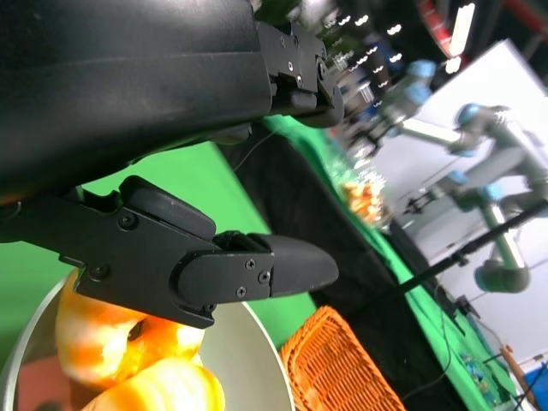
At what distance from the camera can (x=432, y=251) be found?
1871mm

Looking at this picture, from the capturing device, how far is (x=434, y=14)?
424.0cm

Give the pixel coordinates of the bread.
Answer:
[104,343]

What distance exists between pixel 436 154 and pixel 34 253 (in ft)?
6.36

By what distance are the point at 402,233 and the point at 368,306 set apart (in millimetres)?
629

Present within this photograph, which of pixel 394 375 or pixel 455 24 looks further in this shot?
pixel 455 24

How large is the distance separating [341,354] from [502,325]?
5.905 feet

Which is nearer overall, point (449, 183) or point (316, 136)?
point (316, 136)

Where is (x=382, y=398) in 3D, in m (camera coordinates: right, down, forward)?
(0.133, 0.251, 0.433)

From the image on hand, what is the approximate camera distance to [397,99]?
113.8 centimetres

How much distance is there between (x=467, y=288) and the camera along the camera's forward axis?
1884 mm

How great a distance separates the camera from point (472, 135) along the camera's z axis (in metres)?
1.57

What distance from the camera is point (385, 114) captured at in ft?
3.79

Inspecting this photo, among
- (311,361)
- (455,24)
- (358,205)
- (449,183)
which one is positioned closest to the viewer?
(311,361)

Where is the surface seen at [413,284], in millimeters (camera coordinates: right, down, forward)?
(357, 209, 892)

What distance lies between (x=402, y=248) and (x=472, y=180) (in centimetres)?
56.8

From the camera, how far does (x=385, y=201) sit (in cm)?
99.7

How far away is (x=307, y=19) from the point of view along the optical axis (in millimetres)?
4028

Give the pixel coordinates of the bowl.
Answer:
[253, 360]
